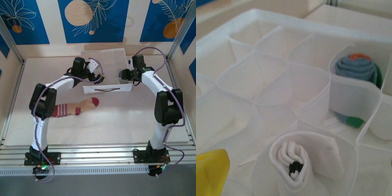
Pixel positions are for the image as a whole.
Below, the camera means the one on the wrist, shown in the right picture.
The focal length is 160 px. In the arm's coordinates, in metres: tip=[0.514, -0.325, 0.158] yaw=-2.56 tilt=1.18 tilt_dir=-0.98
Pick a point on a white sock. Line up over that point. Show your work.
White sock: at (293, 161)
Spot straight below the gripper: (311, 181)
Offset right in the image: about -0.016 m
Offset up in the image: about 0.015 m
Image right, in the arm's axes = (cos(yaw), sin(yaw)) = (cos(-2.56), sin(-2.56)) = (-0.836, -0.549)
Image up, in the arm's axes = (-sin(yaw), cos(yaw)) = (0.549, -0.836)
Move = offset right * image right + offset up * image up = -0.016 * (-0.836, -0.549) + 0.015 * (0.549, -0.836) = (0.022, -0.004) m
New position = tip + move = (0.514, -0.325) + (0.022, -0.004) = (0.536, -0.329) m
Length of the move = sqrt(0.022^2 + (-0.004)^2) = 0.022 m
Lined up before moving (within 0.02 m)? 0.022 >= 0.02, so no
